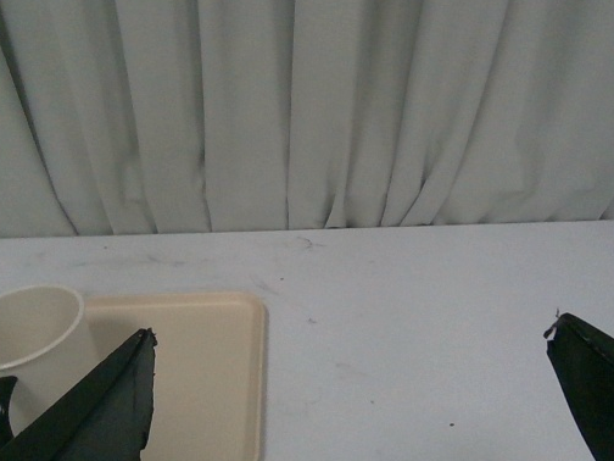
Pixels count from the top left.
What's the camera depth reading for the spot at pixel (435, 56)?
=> 19.3 inches
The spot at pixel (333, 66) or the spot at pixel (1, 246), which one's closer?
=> the spot at pixel (333, 66)
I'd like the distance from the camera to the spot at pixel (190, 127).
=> 21.0 inches
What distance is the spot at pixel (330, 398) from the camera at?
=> 16.2 inches
